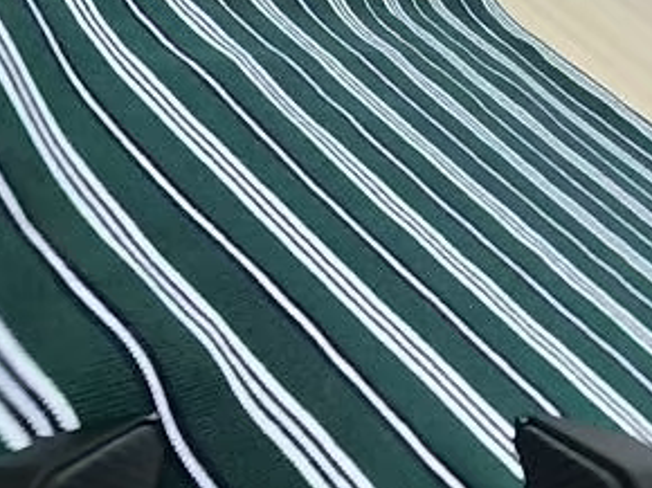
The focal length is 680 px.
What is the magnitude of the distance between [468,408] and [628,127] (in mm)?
222

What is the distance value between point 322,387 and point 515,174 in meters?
0.136

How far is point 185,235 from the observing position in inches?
5.80

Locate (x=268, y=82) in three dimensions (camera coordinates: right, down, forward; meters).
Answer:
(-0.016, -0.046, 0.210)

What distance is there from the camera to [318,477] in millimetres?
112

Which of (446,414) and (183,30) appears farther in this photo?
(183,30)

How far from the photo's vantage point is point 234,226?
0.511 feet

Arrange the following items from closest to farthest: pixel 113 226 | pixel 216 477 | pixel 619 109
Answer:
pixel 216 477, pixel 113 226, pixel 619 109

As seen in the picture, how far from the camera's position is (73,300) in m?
0.118

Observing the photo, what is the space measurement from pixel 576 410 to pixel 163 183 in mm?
108

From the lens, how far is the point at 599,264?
21.3cm

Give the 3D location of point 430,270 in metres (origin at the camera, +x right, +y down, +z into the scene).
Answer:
(0.026, 0.007, 0.173)

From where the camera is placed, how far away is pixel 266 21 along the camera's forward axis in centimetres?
24.1

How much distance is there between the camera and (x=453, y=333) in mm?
157

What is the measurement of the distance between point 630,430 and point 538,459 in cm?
8.5

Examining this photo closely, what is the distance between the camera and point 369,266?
0.164m

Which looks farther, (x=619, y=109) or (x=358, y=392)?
(x=619, y=109)

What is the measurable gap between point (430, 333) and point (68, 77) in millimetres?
104

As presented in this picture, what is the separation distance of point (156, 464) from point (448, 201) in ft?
0.436

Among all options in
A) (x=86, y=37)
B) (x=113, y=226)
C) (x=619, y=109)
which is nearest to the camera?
(x=113, y=226)

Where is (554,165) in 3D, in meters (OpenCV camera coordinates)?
(0.083, -0.028, 0.255)

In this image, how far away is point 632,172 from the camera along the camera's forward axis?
28.1 cm

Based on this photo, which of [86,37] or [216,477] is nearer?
[216,477]
